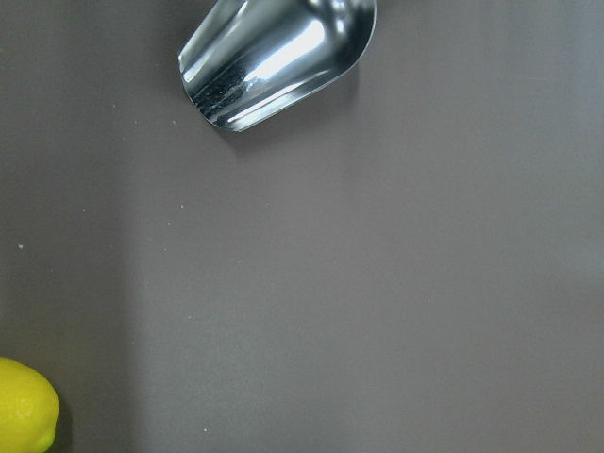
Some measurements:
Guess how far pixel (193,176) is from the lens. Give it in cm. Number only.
33.4
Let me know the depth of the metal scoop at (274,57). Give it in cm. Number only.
31.3
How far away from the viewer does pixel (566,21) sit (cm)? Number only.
37.2
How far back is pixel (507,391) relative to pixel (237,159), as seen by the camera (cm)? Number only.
5.6
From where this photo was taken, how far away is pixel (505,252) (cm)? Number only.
38.1
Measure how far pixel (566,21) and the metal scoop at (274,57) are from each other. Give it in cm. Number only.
25.9
